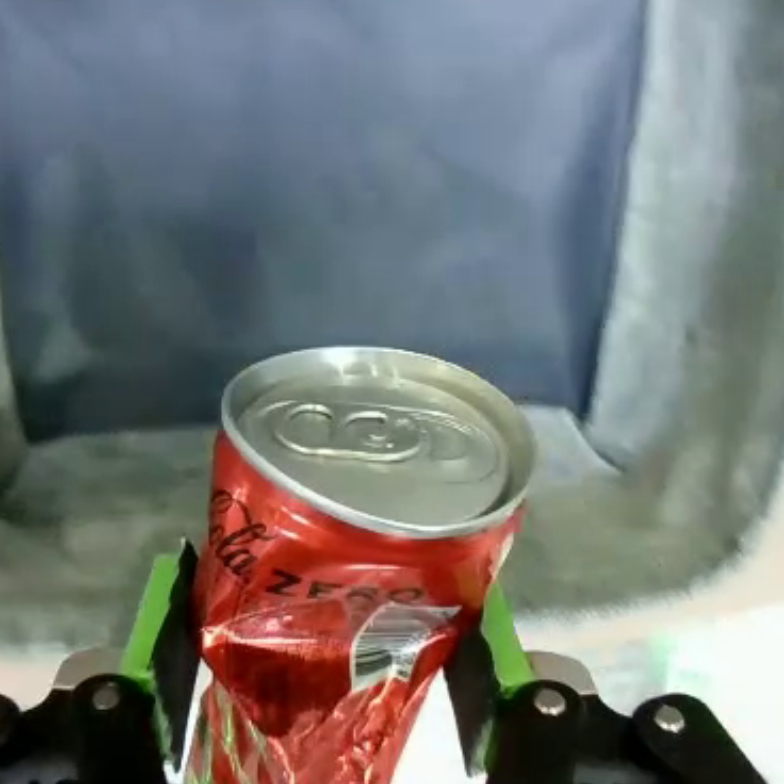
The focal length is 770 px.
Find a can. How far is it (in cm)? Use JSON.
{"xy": [371, 469], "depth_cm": 11.5}
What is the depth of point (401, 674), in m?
0.123
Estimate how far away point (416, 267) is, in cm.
24.5
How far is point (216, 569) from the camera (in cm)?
12.1
